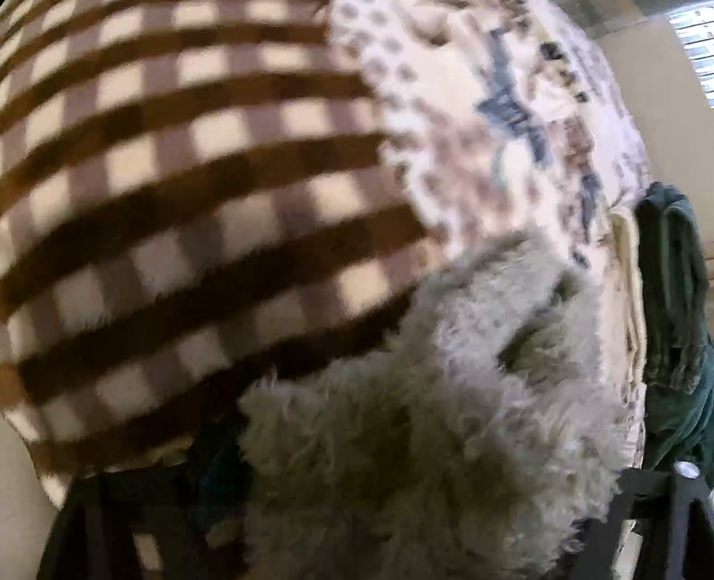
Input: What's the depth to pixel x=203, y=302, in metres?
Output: 0.064
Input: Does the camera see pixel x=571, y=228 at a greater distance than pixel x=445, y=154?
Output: Yes.
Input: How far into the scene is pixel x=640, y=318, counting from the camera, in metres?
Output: 0.352
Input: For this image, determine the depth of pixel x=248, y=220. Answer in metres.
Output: 0.070
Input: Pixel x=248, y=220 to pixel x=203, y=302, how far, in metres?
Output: 0.020
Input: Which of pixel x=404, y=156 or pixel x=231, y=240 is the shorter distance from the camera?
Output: pixel x=231, y=240
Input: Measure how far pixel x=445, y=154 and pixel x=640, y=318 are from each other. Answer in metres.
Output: 0.460
